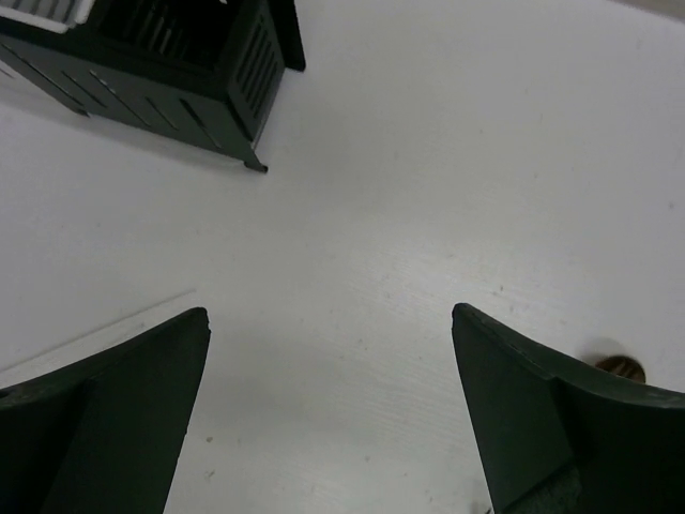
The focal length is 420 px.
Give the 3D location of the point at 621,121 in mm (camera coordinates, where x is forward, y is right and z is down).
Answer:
(370, 245, -123)

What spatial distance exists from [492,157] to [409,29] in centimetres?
14.2

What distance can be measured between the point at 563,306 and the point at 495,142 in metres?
0.15

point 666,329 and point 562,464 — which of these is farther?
point 666,329

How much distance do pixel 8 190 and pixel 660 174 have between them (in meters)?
0.57

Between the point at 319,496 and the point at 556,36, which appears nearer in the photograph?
the point at 319,496

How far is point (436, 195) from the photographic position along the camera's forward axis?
36.5 cm

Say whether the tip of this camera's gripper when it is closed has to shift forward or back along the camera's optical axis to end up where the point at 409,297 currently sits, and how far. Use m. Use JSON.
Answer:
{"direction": "forward", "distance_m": 0.205}

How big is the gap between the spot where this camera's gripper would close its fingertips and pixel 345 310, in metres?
0.21

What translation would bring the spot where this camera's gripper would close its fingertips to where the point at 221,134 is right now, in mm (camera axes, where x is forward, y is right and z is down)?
(152, -83, -109)

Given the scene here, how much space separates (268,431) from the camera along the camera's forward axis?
1.124ft

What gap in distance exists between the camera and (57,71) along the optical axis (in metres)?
0.28

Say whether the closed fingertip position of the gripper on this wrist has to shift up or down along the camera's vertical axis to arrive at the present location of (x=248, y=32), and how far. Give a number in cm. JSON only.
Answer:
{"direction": "up", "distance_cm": 15.4}

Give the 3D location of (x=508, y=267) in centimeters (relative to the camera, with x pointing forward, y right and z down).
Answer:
(35.6, 13.9, 0.6)

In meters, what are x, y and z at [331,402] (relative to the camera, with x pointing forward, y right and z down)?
(0.345, -0.011, 0.116)

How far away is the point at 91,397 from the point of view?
80 millimetres

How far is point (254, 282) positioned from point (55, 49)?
0.20 metres

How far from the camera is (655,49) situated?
0.38 m

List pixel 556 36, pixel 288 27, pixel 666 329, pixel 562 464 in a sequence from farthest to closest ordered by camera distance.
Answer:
pixel 556 36 > pixel 666 329 > pixel 288 27 > pixel 562 464

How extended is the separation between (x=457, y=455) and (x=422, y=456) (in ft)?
0.09

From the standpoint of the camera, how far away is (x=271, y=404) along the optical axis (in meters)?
0.34

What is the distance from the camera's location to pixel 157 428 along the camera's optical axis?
10.7 cm

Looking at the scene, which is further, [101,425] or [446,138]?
[446,138]

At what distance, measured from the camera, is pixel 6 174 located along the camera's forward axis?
1.226 feet

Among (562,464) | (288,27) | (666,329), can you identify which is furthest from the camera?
(666,329)

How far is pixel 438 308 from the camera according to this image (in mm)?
353

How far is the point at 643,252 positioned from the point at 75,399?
414mm
